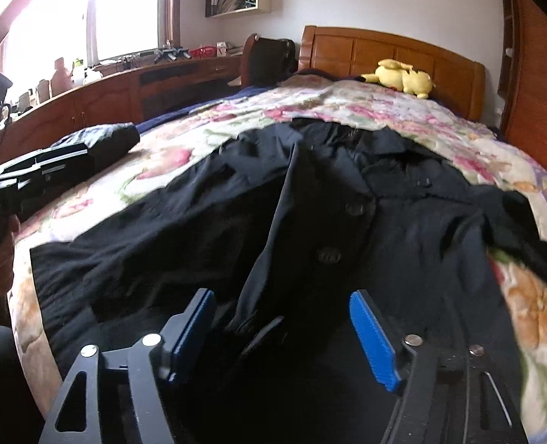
The difference in camera distance, the spot at pixel (305, 334) minus the spot at pixel (191, 416), is 0.041m.
The spot at pixel (227, 291) and the spot at pixel (164, 345) differ in depth, and the closer of them is the spot at pixel (164, 345).
The spot at pixel (201, 196) and the spot at pixel (421, 225) are 0.259m apart.
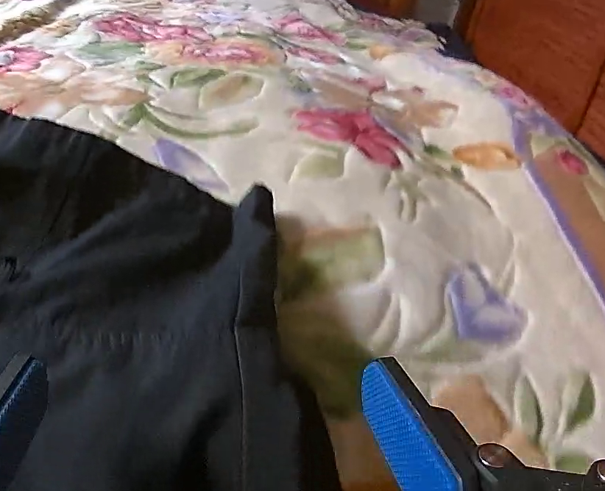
The difference in camera distance, the spot at pixel (546, 263) minus the spot at pixel (280, 313), is 0.149m.
The spot at pixel (320, 285) and the spot at pixel (288, 7) differ in depth, and the closer of them is the spot at pixel (320, 285).
The spot at pixel (320, 285) and the spot at pixel (245, 215) are 0.073m apart.
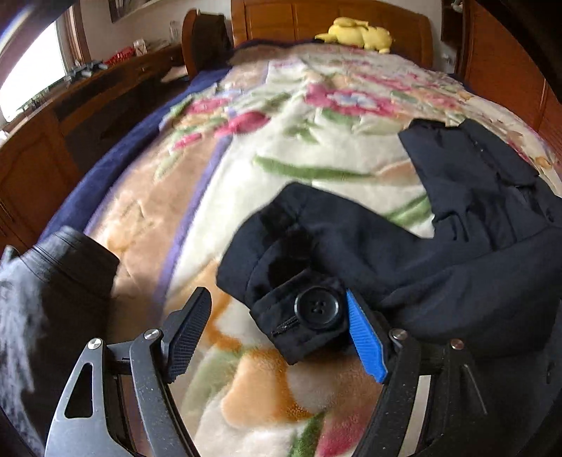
The spot at pixel (254, 381) and the spot at pixel (367, 218) differ in depth, and the closer of them is the spot at pixel (254, 381).
The spot at pixel (111, 182) and the spot at pixel (147, 340) are 0.269m apart.
